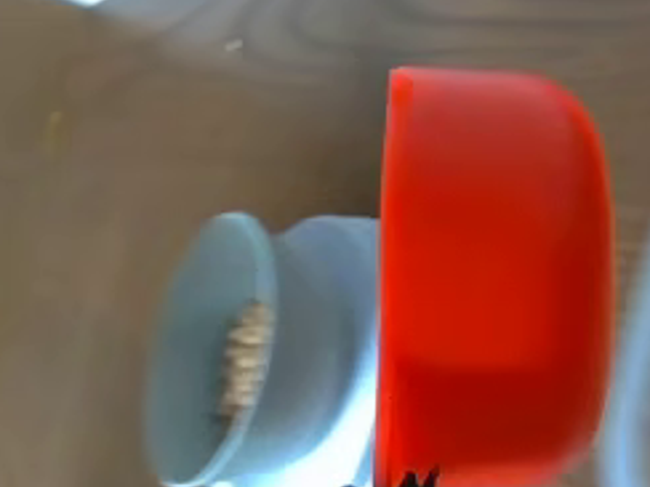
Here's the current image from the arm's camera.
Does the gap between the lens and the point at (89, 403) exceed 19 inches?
yes
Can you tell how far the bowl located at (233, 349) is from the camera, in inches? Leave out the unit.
16.4
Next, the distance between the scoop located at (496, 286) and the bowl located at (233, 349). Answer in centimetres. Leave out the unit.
32.3
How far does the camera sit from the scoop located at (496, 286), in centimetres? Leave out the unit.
10.3
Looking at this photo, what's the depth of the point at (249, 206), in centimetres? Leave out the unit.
57.0
